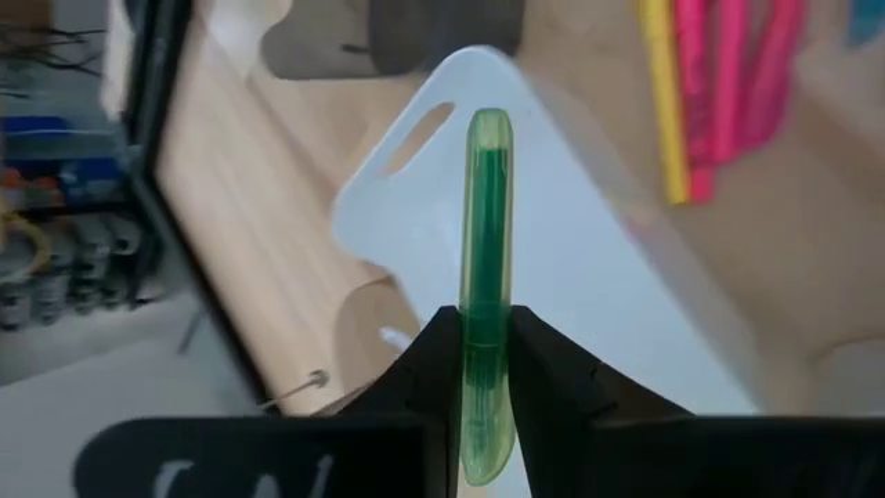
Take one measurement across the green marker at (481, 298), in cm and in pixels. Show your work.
Actual size: about 1.1 cm
Opposite edges: (459, 298), (509, 298)
Size in the image = 509 - 459 = 50 px
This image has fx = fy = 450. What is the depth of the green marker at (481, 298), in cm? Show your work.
Distance = focal length * actual size / size in the image = 450 * 1.1 / 50 = 9.9 cm
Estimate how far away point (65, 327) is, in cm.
294.5
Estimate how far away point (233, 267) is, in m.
0.52
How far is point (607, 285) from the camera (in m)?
0.24
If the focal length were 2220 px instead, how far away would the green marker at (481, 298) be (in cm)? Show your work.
Distance = focal length * actual size / size in the image = 2220 * 1.1 / 50 = 48.8 cm
